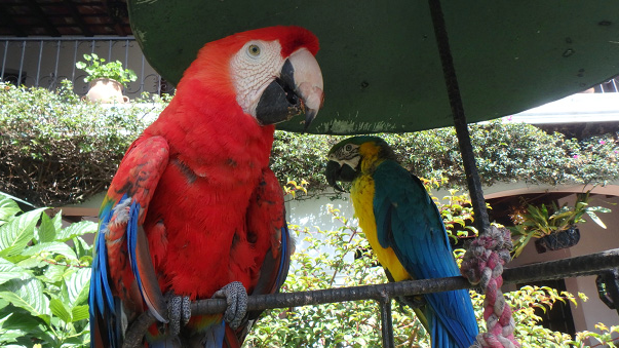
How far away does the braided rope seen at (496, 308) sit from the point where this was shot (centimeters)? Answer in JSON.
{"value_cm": 49.4}
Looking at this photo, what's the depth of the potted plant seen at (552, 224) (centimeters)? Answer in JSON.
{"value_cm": 298.4}
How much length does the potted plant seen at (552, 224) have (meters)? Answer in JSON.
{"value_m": 0.634}
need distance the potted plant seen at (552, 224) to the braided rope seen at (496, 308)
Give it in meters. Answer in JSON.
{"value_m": 2.860}
